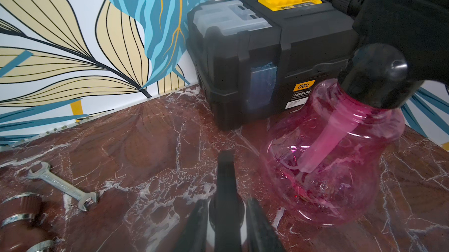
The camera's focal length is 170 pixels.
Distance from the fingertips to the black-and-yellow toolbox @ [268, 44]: 0.21 m.
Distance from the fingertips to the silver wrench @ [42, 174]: 0.38 m.
